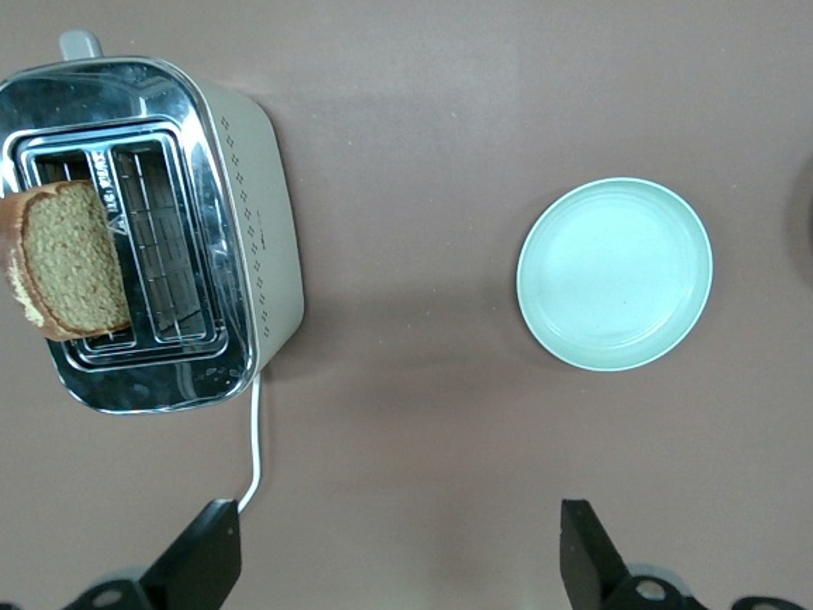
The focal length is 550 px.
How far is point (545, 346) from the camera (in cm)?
56.7
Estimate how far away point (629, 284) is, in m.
0.570
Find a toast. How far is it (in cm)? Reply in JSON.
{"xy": [71, 257], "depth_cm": 36.2}
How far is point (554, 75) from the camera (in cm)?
52.6
